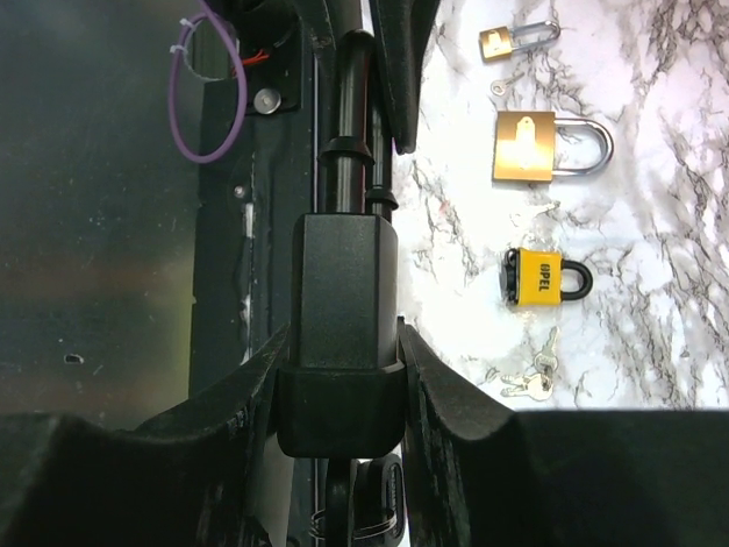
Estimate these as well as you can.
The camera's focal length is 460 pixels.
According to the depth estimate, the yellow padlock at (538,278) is 36.5 cm from the camera.
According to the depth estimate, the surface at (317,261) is 9.0 cm from the camera.
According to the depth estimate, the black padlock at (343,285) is 9.0 cm from the camera.
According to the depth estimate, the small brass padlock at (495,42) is 43.6 cm from the camera.
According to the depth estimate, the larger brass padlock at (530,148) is 40.1 cm from the camera.
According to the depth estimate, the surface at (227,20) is 44.8 cm from the camera.
